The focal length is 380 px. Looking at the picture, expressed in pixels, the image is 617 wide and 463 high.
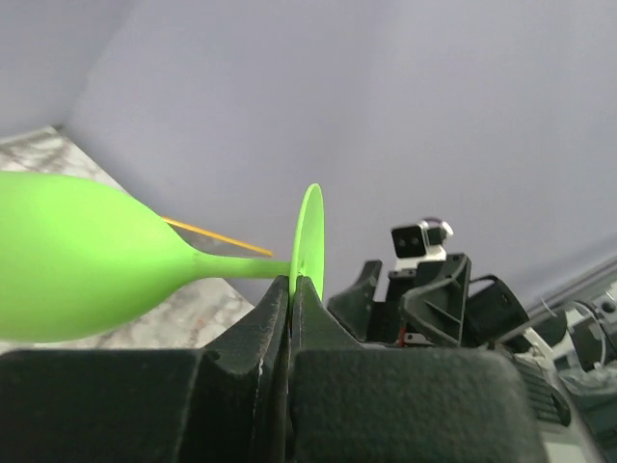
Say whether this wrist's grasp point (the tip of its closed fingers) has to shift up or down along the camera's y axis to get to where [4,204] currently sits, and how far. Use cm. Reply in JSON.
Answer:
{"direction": "up", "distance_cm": 3.1}

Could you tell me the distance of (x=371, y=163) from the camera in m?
0.78

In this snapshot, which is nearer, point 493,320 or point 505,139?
point 493,320

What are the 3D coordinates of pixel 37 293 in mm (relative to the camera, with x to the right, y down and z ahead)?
(-102, 21, 138)

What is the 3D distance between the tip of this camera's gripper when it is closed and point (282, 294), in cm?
2.9

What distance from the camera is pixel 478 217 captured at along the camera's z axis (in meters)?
0.79

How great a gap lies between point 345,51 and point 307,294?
0.67 meters

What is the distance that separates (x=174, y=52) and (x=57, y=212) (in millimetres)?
726

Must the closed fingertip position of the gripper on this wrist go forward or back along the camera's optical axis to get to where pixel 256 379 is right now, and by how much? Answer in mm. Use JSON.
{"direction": "back", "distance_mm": 96}

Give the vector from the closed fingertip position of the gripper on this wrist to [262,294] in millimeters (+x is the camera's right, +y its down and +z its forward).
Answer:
(-119, 131, 819)

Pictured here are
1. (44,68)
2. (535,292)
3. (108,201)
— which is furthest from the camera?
(535,292)

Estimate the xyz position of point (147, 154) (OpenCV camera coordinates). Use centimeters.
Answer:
(-38.0, -18.8, 86.7)

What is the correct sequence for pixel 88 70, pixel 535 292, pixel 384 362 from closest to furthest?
pixel 384 362 < pixel 88 70 < pixel 535 292

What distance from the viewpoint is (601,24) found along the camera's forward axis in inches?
23.68

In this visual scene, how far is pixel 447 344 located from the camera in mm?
341

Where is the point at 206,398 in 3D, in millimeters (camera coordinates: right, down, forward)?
(-11, 17, 40)

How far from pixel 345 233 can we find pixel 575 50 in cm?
52.9

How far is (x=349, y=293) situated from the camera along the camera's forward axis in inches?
15.76

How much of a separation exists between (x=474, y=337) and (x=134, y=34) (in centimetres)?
81.6

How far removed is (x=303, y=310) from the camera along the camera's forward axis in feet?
0.34

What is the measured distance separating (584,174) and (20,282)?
33.81 inches

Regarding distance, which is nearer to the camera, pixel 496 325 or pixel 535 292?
pixel 496 325

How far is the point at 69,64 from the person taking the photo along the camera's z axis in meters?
0.71

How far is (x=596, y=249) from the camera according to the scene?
77.4 cm

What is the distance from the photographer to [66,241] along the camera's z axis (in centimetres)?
14.2

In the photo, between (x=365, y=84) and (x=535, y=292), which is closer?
(x=365, y=84)

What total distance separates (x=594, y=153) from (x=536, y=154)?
0.323 feet
